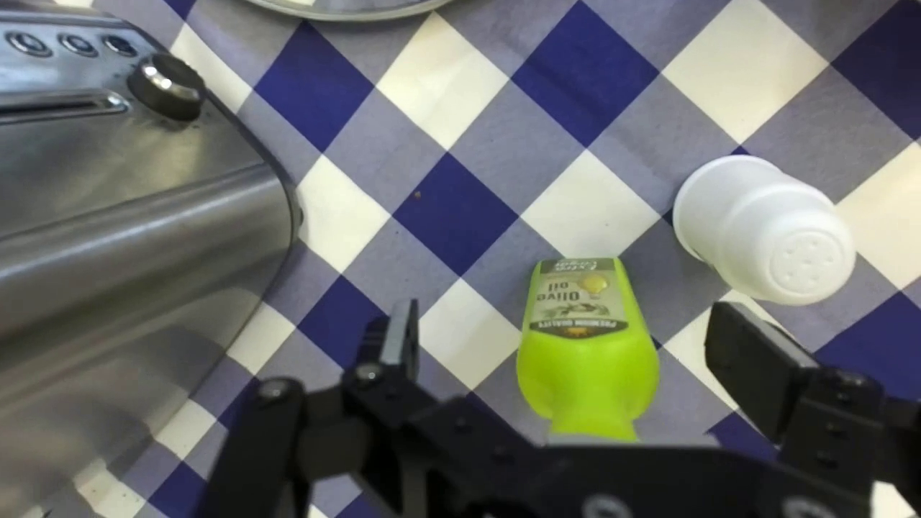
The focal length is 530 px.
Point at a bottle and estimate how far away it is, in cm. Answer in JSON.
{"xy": [586, 360], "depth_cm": 15.0}
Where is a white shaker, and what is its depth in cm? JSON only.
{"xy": [770, 229], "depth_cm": 15.3}
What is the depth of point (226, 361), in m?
0.292
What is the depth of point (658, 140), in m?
0.219
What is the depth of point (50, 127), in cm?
16.3
